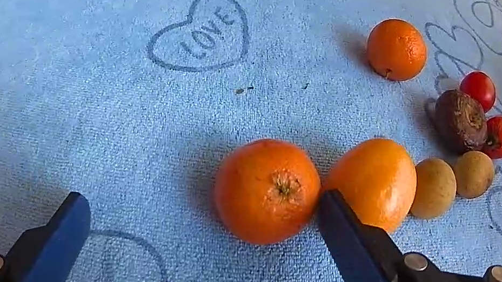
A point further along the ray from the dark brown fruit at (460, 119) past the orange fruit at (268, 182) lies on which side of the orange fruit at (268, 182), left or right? left
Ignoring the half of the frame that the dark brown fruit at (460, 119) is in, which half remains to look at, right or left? left
